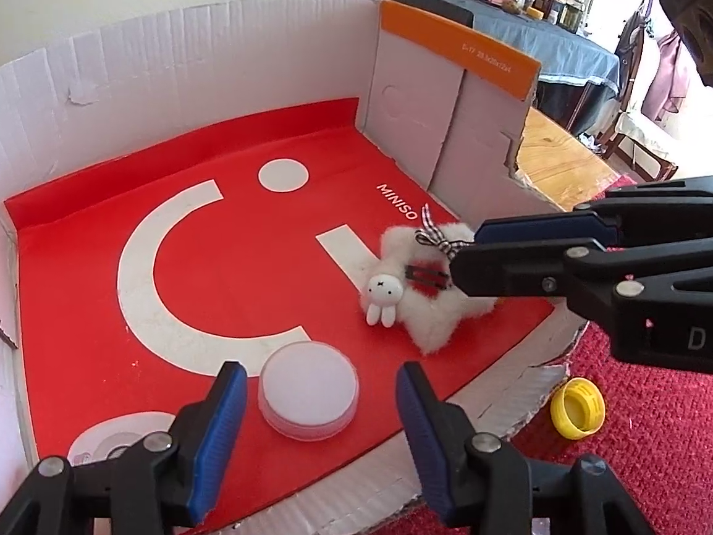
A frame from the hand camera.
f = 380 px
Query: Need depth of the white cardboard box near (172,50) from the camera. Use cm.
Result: Roughly 17.4 cm
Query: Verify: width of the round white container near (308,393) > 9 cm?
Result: No
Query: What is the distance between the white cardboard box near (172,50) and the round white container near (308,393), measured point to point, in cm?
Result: Roughly 19.1 cm
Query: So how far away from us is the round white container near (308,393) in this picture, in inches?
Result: Roughly 5.3 in
